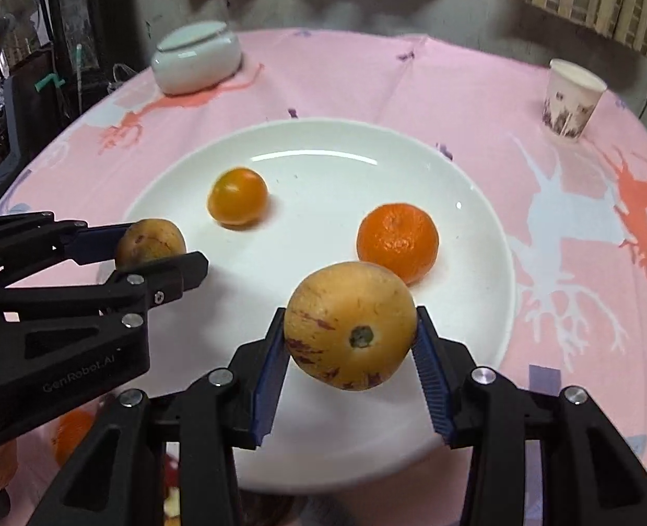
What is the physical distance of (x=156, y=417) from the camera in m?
0.07

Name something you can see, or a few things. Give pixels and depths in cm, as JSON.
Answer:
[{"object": "white lidded jar", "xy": [197, 58], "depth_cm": 34.2}, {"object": "mandarin", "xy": [398, 243], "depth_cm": 16.4}, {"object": "smooth yellow-orange fruit", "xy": [237, 198], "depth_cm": 20.1}, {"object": "paper cup", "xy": [570, 100], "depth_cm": 22.8}, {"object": "brownish round fruit", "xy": [150, 240], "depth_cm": 13.9}, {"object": "white plate", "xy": [462, 185], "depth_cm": 19.8}]

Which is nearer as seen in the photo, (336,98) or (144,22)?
(336,98)

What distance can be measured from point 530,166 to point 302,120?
0.21m

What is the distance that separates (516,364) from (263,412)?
15.1cm

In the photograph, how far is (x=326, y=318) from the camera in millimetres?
101

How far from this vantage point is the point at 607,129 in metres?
0.28

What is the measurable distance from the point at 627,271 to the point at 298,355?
254 mm

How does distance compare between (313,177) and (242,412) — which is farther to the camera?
(313,177)

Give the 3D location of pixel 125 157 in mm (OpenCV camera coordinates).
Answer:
(-227, -112, 299)

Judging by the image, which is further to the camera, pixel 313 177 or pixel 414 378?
pixel 313 177

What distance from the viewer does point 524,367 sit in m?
0.15

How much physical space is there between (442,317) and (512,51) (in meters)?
0.96

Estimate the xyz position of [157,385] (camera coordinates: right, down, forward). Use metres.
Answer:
(-0.094, 0.070, 0.154)

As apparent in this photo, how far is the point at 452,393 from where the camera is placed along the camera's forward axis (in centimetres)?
7.0

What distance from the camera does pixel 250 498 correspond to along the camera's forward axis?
11.4cm

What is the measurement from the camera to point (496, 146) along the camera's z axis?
267mm

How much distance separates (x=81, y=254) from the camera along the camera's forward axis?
129mm
